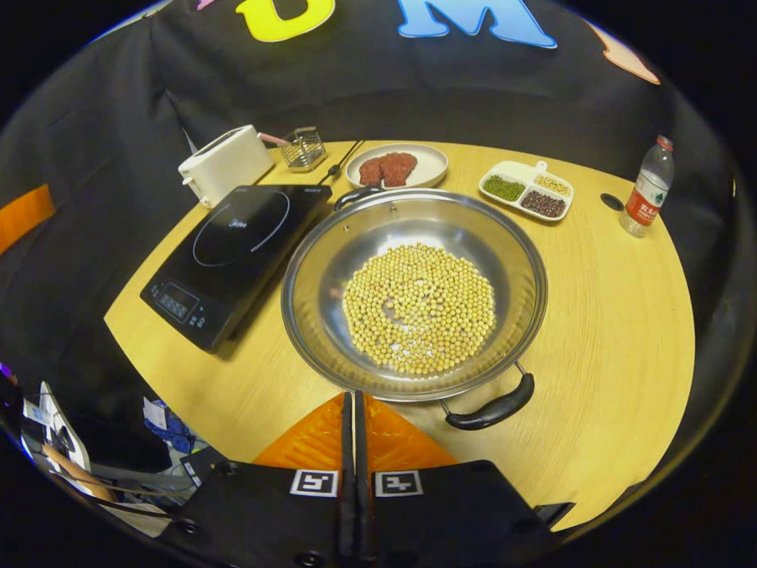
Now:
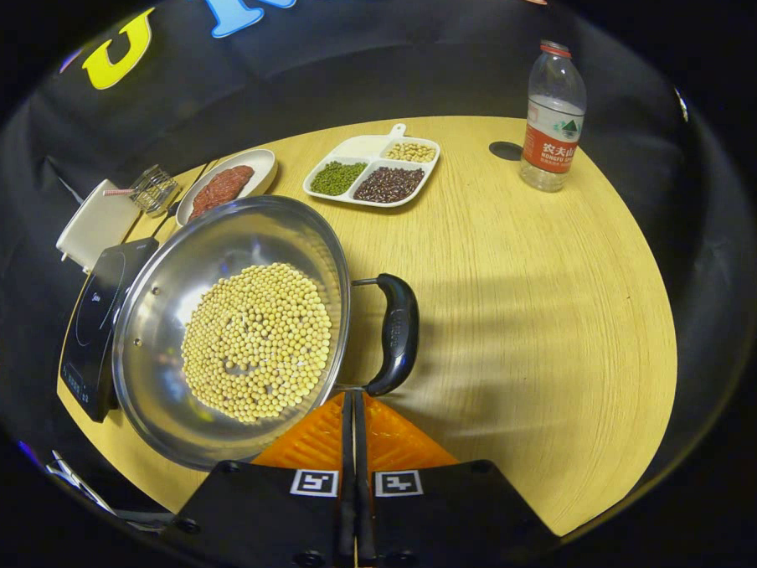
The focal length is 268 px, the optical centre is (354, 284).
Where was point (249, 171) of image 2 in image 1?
[414, 160]
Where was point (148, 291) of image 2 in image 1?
[339, 227]
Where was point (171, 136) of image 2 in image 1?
[322, 106]
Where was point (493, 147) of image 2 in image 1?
[602, 196]
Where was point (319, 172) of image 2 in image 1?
[487, 180]
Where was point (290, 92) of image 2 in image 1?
[456, 106]
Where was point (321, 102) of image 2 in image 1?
[479, 123]
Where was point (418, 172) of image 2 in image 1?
[561, 202]
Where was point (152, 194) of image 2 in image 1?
[296, 152]
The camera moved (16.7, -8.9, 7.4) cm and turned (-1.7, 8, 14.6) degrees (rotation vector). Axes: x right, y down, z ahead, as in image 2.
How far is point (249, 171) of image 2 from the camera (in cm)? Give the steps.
Match in image 1: (414, 160)
Lens distortion: too large to triangulate
Depth by eye: about 41.0 cm
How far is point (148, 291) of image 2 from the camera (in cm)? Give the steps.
Match in image 1: (339, 227)
Lens distortion: too large to triangulate
Depth by eye: about 25.0 cm
